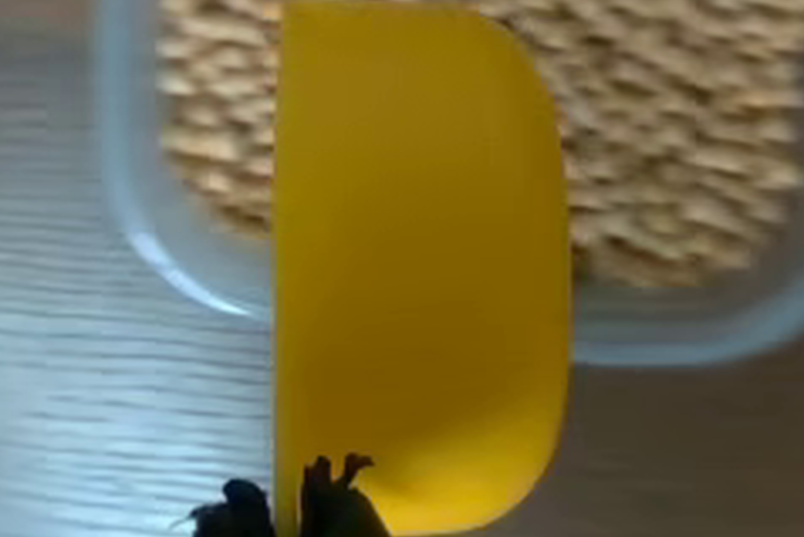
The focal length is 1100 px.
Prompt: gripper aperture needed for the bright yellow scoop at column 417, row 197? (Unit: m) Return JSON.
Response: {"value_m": 0.032}

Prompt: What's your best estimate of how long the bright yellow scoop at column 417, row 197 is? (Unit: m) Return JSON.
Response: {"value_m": 0.057}

